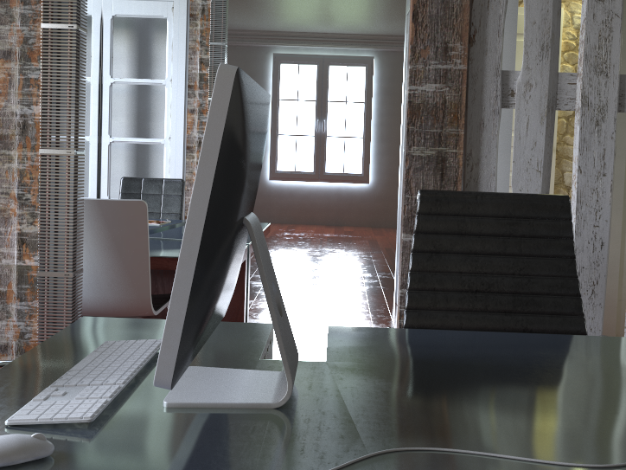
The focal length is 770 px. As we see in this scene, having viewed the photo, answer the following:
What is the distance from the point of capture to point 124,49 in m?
5.90

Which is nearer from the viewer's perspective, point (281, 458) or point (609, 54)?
point (281, 458)

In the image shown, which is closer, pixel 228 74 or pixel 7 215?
pixel 228 74

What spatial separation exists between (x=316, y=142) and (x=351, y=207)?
46.3 inches

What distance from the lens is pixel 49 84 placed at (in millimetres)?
2437

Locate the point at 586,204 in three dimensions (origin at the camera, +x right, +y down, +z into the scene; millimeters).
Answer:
(864, -96, 2396)

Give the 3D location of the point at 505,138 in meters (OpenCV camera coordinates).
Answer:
(0.67, -0.34, 2.65)

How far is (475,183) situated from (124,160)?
412 cm

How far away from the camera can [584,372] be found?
1383 millimetres

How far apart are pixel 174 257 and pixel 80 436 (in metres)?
2.26

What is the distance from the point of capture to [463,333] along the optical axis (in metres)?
1.66

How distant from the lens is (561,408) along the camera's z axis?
118 cm

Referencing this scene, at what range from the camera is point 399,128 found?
12.0m

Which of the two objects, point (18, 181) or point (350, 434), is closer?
point (350, 434)

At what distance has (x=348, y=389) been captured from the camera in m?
1.24

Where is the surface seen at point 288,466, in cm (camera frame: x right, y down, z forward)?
(-3, 28, 93)

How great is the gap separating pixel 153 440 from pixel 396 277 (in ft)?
16.2

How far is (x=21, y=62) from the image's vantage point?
2458mm

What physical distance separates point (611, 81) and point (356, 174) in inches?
380

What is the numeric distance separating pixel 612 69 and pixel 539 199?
60 cm

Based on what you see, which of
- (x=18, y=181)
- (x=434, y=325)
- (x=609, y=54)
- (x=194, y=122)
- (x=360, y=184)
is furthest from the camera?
(x=360, y=184)

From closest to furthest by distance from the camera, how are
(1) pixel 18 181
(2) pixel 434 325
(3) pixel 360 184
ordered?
(2) pixel 434 325 → (1) pixel 18 181 → (3) pixel 360 184

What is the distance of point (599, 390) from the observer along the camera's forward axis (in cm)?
128
